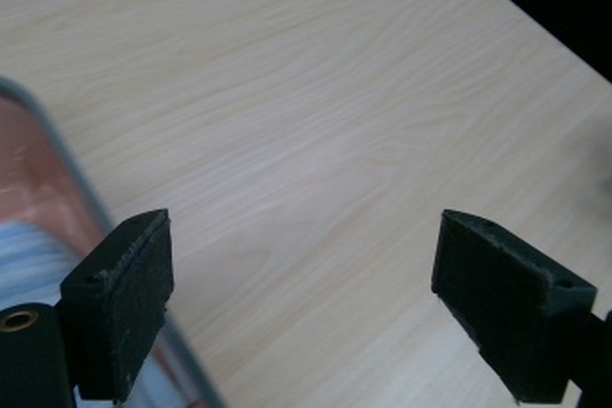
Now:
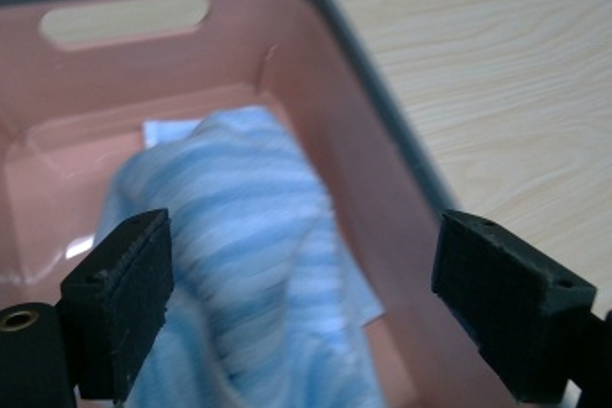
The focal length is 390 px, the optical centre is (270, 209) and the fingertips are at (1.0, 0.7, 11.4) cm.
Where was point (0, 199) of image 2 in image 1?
out of view
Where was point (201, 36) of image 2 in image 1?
out of view
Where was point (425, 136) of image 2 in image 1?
[230, 191]
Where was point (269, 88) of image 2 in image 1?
[46, 181]
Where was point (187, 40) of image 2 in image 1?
out of view
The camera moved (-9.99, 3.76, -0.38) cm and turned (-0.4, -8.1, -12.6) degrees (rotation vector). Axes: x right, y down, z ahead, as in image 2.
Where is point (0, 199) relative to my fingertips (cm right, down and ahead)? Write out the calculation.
In image 1: out of view, so can't triangulate
Depth by eye ≈ 20.7 cm
Right of the camera ≈ -14.5 cm
Down from the camera ≈ -0.6 cm
From the fingertips = (right, down, depth) - fingertips = (-14.5, -0.6, 20.7) - (1.0, 0.7, 11.4) = (-15.5, -1.3, 9.3) cm
Is that point where the fingertips would close? no
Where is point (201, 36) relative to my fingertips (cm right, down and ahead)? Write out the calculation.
In image 1: out of view, so can't triangulate
Depth by eye ≈ 22.6 cm
Right of the camera = (x - centre x) × depth / focal length = (201 - 270) × 22.6 / 390 = -4.0 cm
Down from the camera = (y - centre y) × depth / focal length = (36 - 209) × 22.6 / 390 = -10.0 cm
From the fingertips = (right, down, depth) - fingertips = (-4.0, -10.0, 22.6) - (1.0, 0.7, 11.4) = (-5.0, -10.7, 11.2) cm
Is that point where the fingertips would close? no
